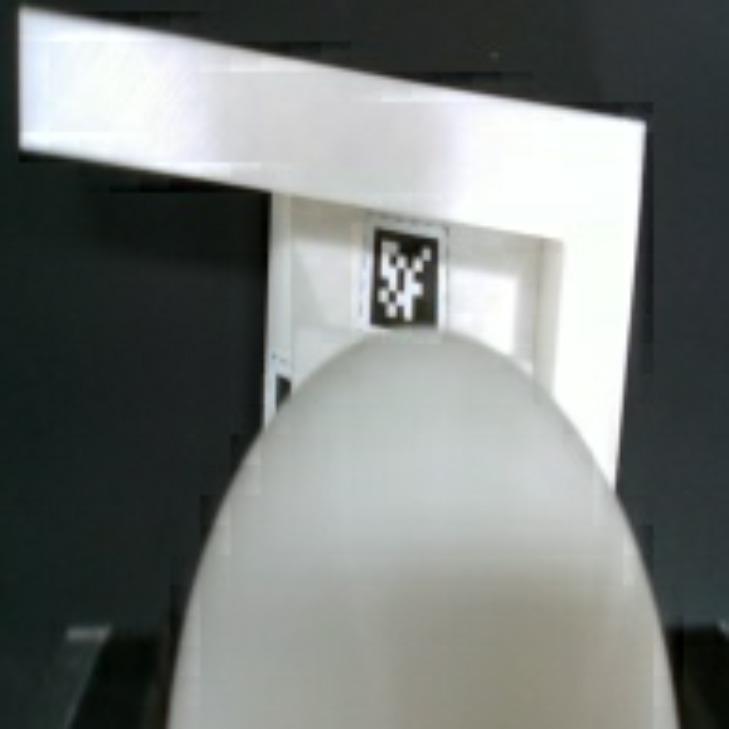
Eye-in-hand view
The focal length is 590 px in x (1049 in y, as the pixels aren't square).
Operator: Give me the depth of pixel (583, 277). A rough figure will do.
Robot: 7 inches.
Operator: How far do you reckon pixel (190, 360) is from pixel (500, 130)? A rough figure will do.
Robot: 4 inches.
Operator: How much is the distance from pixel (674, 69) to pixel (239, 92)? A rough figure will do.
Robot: 5 inches.
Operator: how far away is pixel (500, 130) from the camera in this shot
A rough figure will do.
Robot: 6 inches.
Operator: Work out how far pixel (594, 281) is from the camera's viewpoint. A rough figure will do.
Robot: 7 inches.
